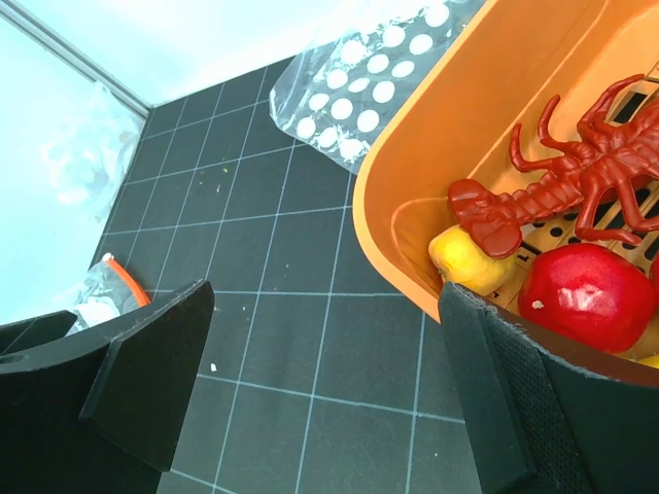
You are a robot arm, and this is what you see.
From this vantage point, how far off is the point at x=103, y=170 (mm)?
roughly 771 mm
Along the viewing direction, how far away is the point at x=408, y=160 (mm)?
roughly 289 mm
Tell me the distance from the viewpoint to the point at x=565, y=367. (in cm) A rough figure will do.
roughly 8 cm
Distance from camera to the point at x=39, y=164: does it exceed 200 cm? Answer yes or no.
no
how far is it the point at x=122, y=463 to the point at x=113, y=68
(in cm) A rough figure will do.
roughly 91 cm
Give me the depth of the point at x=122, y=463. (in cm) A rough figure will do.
roughly 9 cm
